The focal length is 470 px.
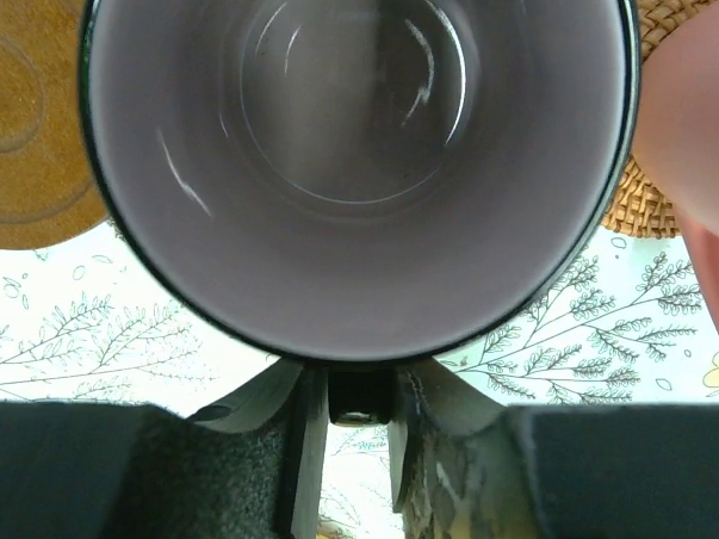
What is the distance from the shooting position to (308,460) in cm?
9.2

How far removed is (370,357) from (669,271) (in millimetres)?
163

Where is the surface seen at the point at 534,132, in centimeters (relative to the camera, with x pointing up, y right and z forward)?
(2.9, 3.7, 9.9)

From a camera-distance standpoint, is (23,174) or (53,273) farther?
(53,273)

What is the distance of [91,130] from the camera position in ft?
0.246

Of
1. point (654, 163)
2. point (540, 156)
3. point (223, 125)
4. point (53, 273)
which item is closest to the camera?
point (540, 156)

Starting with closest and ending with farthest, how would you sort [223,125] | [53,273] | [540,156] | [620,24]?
1. [620,24]
2. [540,156]
3. [223,125]
4. [53,273]

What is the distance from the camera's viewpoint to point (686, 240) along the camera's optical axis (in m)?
0.154

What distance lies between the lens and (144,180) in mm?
86

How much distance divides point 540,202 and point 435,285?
0.087 ft

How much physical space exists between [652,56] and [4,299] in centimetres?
25.6

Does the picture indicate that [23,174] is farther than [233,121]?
Yes

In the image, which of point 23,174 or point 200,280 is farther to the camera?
point 23,174

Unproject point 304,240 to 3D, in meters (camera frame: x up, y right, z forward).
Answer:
(0.007, -0.014, 0.118)

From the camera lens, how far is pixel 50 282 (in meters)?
0.187

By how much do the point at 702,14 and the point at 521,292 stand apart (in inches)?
4.39

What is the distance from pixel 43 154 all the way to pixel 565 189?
167 millimetres

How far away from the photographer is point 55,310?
191 millimetres

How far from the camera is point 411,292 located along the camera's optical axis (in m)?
0.098

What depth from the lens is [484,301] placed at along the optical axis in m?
0.088

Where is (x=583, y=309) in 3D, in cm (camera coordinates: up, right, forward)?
(-1.7, 9.4, 19.6)

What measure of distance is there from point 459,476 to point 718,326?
136 millimetres

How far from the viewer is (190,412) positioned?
8.31 inches
